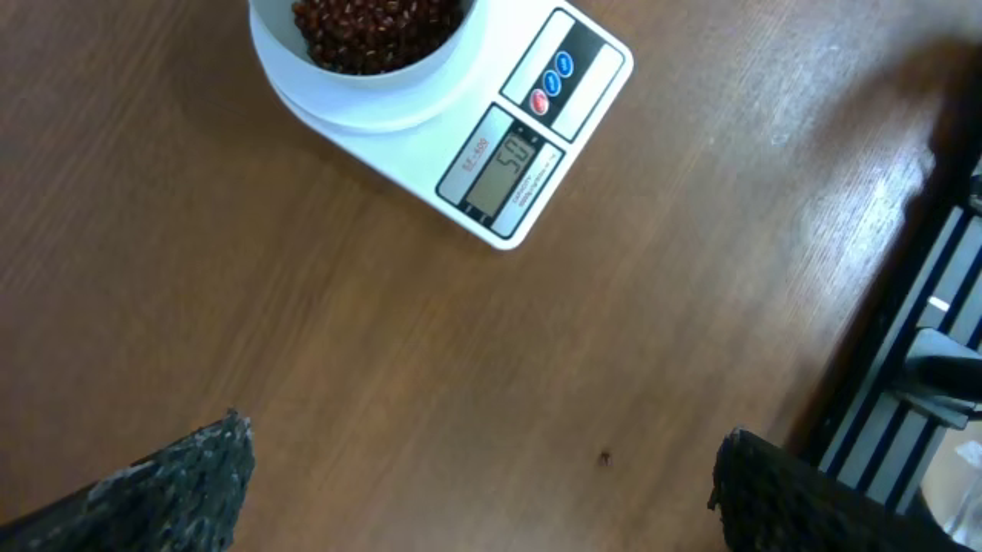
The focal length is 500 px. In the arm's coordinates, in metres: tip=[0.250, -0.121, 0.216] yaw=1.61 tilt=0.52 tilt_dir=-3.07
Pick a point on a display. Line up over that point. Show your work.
Display: pixel (510, 161)
Going straight down, the gripper lands at: (495, 351)
Error right in the picture ≈ 0.008 m
Error up in the picture ≈ 0.119 m
Picture right, in the arm's axes = (cos(yaw), sin(yaw)) = (cos(1.61), sin(1.61)) = (-0.039, 0.999)
Picture up, in the arm's axes = (-sin(yaw), cos(yaw)) = (-0.999, -0.039)
Move = error right × picture right + error up × picture up = 0.008 × (-0.039, 0.999) + 0.119 × (-0.999, -0.039) = (-0.119, 0.003) m
Goal = tip + move = (0.250, -0.121) + (-0.119, 0.003) = (0.131, -0.118) m
Length of the move = √((-0.119)² + 0.003²) = 0.119 m
Lined up to begin with (within 0.02 m)? 0.119 ≥ 0.02, so no
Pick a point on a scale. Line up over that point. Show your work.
Scale: pixel (471, 132)
Going straight down, the gripper lands at: (495, 351)
Error right in the picture ≈ -0.017 m
Error up in the picture ≈ 0.136 m
Picture right, in the arm's axes = (cos(yaw), sin(yaw)) = (cos(1.61), sin(1.61)) = (-0.039, 0.999)
Picture up, in the arm's axes = (-sin(yaw), cos(yaw)) = (-0.999, -0.039)
Move = error right × picture right + error up × picture up = -0.017 × (-0.039, 0.999) + 0.136 × (-0.999, -0.039) = (-0.135, -0.022) m
Goal = tip + move = (0.250, -0.121) + (-0.135, -0.022) = (0.115, -0.143) m
Length of the move = √((-0.135)² + (-0.022)²) = 0.137 m
Lined up to begin with (within 0.02 m)? 0.137 ≥ 0.02, so no
